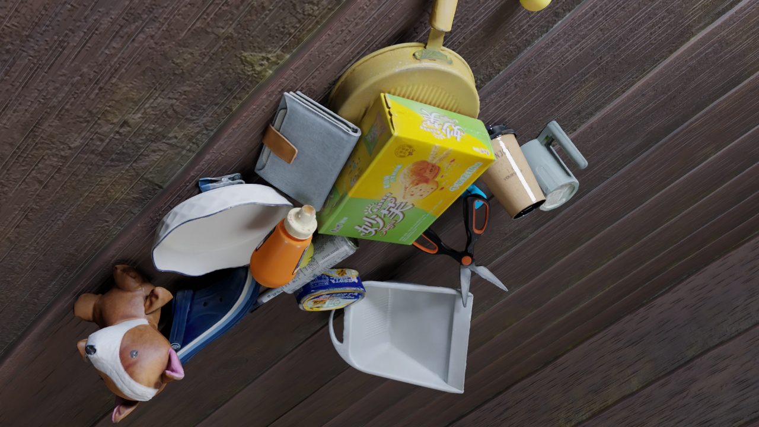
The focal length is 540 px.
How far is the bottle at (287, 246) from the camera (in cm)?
72.8
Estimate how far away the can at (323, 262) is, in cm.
91.0
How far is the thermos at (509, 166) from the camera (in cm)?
87.6
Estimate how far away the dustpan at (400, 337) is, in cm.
109.9
